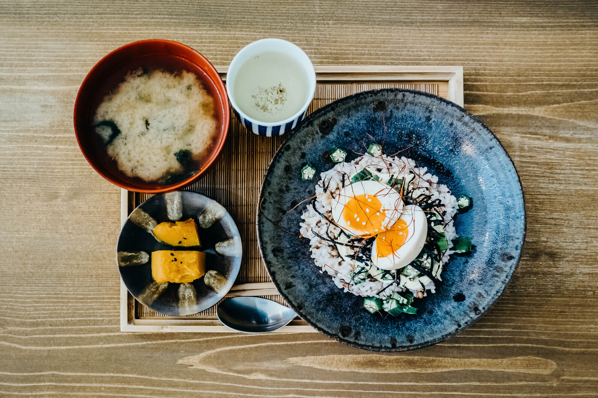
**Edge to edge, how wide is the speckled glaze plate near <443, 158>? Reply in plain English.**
215 millimetres or so.

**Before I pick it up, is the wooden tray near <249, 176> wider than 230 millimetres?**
yes

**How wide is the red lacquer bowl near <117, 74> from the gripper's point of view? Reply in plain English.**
That'd be about 116 millimetres.

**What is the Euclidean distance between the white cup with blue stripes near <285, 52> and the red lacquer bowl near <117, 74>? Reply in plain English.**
The distance is about 129 millimetres.

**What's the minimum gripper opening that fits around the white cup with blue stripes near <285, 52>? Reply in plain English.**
Looks like 75 millimetres.

